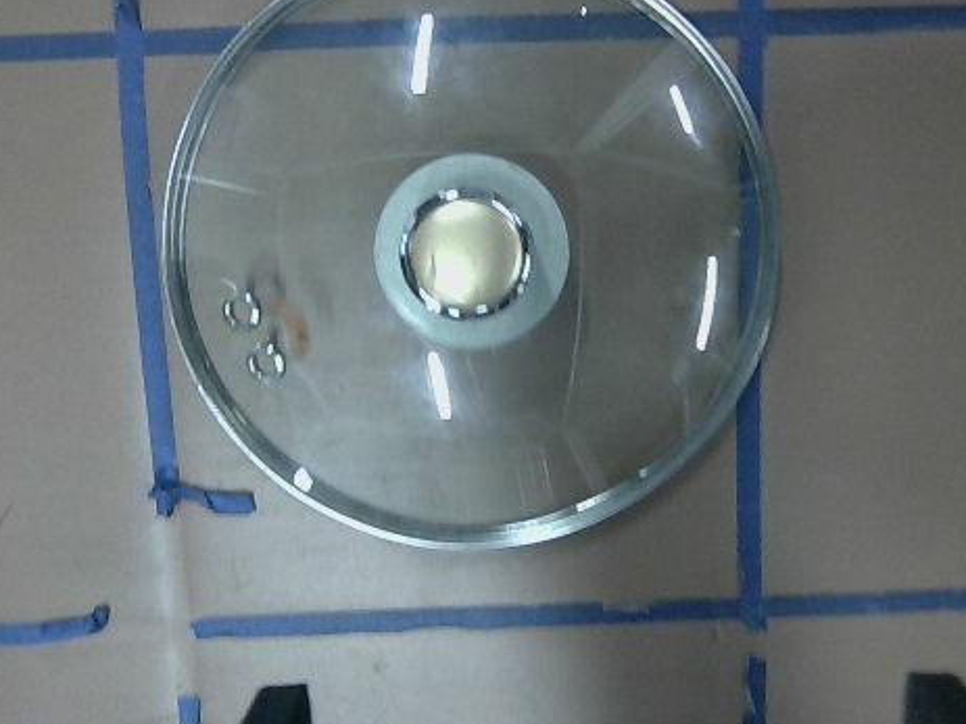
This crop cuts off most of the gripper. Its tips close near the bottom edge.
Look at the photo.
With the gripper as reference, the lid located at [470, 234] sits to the left.
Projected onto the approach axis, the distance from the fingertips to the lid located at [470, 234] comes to 17.0 cm.
